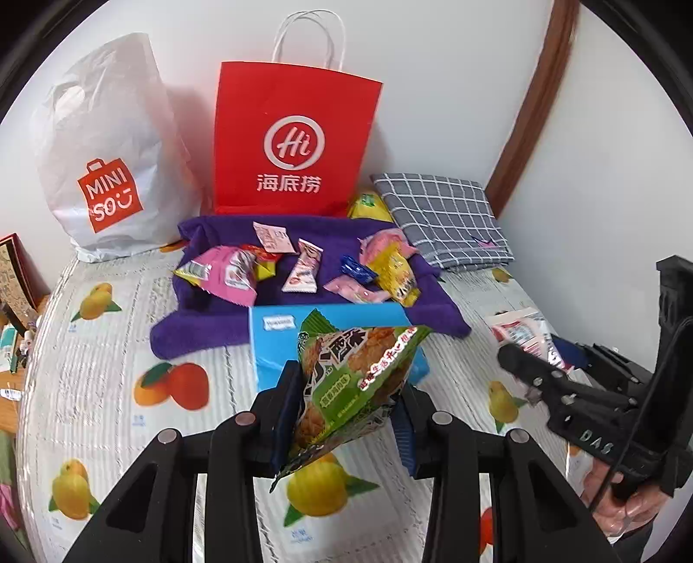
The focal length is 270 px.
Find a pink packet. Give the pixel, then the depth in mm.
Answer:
(230,277), 240 mm

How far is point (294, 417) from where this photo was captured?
8.9cm

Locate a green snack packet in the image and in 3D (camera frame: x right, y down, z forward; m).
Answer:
(351, 386), at (0.003, 0.026, 0.077)

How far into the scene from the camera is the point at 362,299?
1.014 feet

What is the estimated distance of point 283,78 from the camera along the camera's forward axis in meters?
0.243

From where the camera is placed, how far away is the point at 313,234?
42.0cm

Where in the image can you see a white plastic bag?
(108, 165)

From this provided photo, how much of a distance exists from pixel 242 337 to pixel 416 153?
505mm

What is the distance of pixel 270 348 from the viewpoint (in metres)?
0.204

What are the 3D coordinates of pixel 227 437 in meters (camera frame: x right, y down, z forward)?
(-0.032, 0.039, 0.064)

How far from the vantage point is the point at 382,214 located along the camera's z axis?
1.516 feet

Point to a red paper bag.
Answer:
(295, 143)

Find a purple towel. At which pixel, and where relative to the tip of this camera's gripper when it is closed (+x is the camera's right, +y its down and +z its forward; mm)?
(208,329), offset (-128, -7, 104)

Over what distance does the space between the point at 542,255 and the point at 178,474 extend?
0.768 metres

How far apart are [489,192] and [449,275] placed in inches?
15.07

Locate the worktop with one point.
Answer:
(95,390)

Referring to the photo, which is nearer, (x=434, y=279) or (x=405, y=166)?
(x=434, y=279)

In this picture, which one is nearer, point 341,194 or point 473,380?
point 473,380

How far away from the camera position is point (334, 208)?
0.421 metres

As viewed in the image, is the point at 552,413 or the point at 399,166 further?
the point at 399,166

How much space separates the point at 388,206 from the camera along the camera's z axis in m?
0.462

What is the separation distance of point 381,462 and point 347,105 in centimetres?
42.4

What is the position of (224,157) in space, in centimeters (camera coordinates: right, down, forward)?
(-15.9, -19.5, 30.1)
